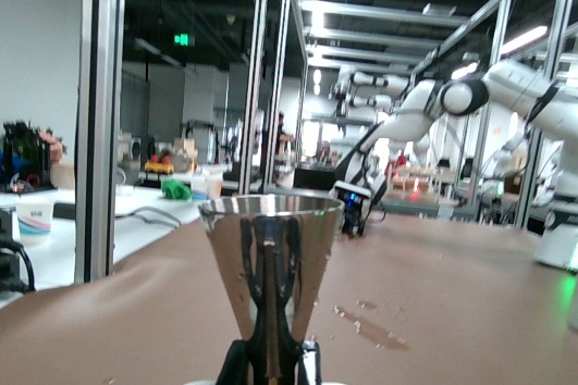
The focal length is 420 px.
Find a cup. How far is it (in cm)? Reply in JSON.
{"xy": [34, 210], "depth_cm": 83.9}
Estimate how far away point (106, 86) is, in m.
0.52
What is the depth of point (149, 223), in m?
1.13
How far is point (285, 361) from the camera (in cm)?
13.6
